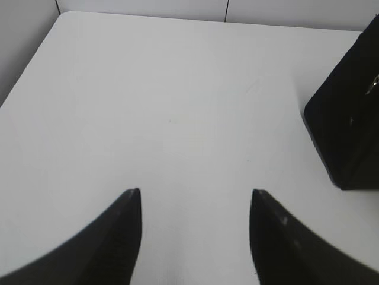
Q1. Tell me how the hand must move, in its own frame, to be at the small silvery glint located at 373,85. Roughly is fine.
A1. right by 0.20 metres, then up by 0.01 metres, then forward by 0.22 metres

